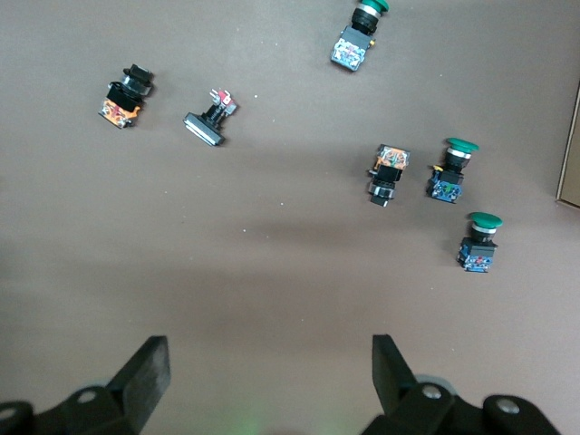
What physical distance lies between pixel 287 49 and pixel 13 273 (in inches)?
21.17

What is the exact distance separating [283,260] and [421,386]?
0.409 meters

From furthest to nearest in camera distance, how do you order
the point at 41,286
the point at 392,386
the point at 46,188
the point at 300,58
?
the point at 41,286
the point at 46,188
the point at 300,58
the point at 392,386

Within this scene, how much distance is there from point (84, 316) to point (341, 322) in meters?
0.416

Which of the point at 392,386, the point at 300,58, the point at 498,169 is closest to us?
the point at 392,386

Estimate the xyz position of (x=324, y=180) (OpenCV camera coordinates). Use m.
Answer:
(0.044, -0.052, 0.477)

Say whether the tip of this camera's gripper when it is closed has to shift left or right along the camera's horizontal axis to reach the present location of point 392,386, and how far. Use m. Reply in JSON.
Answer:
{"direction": "right", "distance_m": 0.044}

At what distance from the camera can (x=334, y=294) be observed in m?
0.534

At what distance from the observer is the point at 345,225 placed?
0.497 meters

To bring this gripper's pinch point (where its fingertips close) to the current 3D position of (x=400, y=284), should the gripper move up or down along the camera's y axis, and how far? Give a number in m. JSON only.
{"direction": "down", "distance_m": 0.038}

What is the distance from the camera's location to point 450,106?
440 mm

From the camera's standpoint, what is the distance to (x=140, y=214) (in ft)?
1.658

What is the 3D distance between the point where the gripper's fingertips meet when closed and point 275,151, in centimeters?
33.9

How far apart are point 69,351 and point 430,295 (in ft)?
1.974

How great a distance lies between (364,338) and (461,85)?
38.9 cm

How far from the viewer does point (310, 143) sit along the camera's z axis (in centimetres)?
46.2

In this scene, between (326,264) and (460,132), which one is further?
(326,264)

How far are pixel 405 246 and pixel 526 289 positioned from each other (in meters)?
0.199

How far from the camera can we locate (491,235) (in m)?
0.463

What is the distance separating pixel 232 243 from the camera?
0.514 meters

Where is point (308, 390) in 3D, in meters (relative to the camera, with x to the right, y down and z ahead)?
(0.028, 0.293, 0.597)

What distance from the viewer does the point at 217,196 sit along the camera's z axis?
0.491 m

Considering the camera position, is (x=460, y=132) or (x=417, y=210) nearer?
(x=460, y=132)

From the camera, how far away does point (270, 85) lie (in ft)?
1.446

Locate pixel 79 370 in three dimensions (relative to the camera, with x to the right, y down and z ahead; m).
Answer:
(-0.372, 0.264, 0.605)

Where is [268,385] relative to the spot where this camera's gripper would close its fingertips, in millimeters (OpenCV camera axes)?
(-30, 226, 434)

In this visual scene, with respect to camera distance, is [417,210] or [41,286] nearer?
[417,210]
